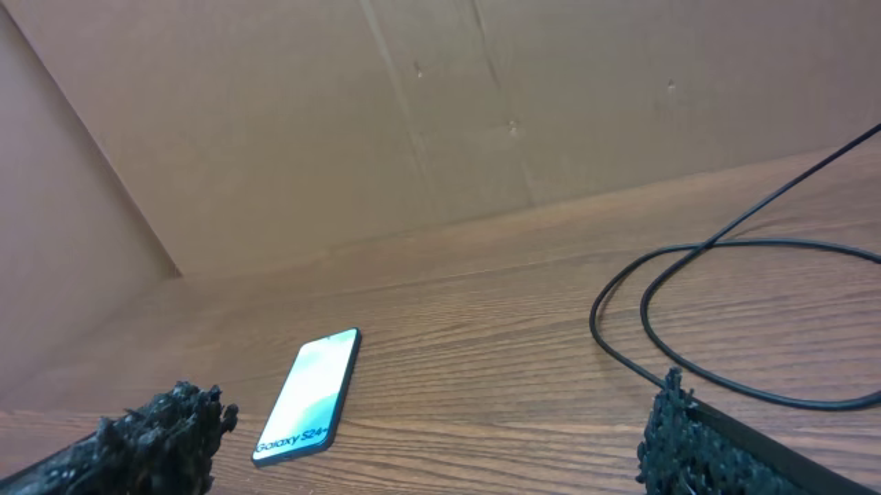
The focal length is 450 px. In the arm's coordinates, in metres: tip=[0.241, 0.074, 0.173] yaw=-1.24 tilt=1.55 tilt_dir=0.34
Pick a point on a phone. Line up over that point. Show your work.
Phone: pixel (298, 435)
Spot straight below the gripper: below the image
Offset right in the image ≈ -0.196 m
Offset up in the image ≈ 0.201 m
Image right, in the arm's axes = (cos(yaw), sin(yaw)) = (cos(-1.24), sin(-1.24)) = (0.325, -0.946)
Image up, in the arm's axes = (-sin(yaw), cos(yaw)) = (0.946, 0.325)
Move = offset right · image right + offset up · image up = -0.196 · (0.325, -0.946) + 0.201 · (0.946, 0.325) = (0.126, 0.251) m
Target = tip + move = (0.241, 0.074) + (0.126, 0.251) = (0.367, 0.325) m
Length of the move = √(0.126² + 0.251²) = 0.281 m
Lined up already (within 0.02 m)? 0.281 ≥ 0.02, so no
